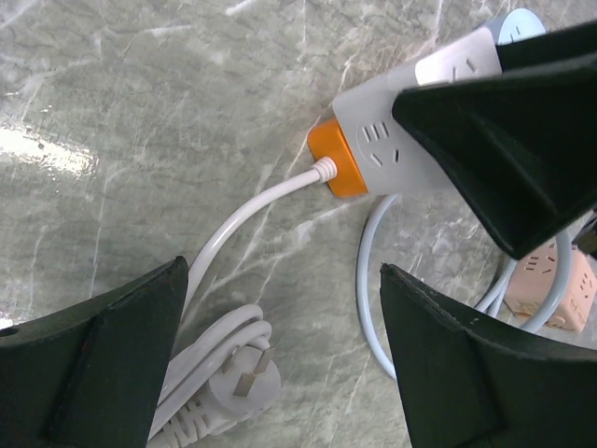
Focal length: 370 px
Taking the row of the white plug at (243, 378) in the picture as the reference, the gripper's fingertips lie above it.
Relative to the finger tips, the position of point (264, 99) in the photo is higher.
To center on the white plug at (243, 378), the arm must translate left.
